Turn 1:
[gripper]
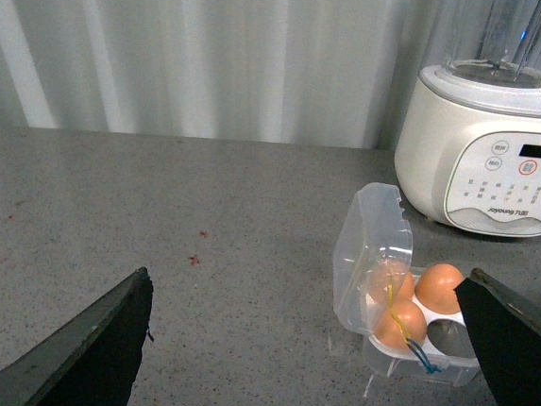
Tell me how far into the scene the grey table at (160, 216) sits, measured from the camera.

488 millimeters

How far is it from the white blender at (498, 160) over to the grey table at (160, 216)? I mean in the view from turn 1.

404 millimeters

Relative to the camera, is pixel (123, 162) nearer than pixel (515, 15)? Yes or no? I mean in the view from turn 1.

no

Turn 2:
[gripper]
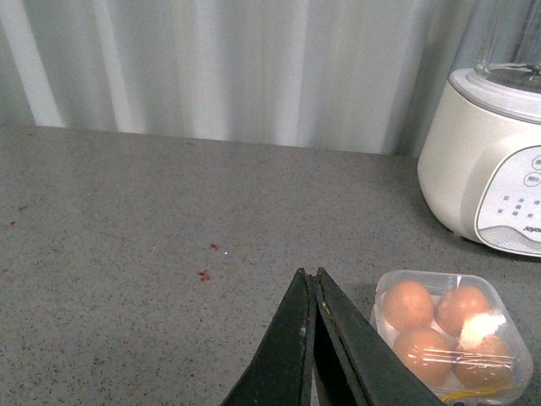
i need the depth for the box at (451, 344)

279 millimeters

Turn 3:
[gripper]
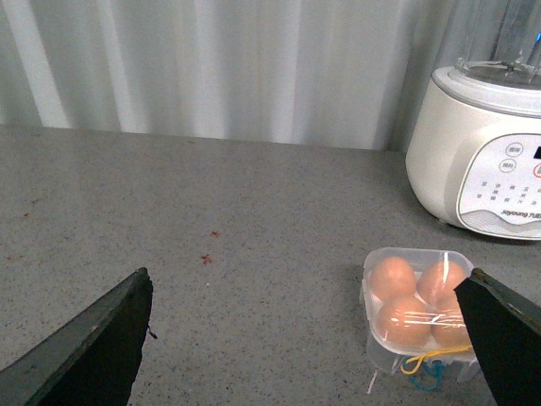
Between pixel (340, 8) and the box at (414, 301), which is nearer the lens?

the box at (414, 301)

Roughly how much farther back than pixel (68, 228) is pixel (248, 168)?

158 millimeters

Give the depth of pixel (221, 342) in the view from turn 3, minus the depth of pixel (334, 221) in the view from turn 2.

-154 millimeters

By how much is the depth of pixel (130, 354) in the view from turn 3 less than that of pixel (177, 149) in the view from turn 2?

554 millimeters

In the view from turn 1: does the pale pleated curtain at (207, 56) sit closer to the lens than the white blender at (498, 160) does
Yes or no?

no

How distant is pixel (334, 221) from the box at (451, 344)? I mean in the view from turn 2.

230 millimeters

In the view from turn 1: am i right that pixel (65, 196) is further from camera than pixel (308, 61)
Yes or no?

no

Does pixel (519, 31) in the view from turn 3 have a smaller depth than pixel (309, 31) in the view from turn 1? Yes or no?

yes

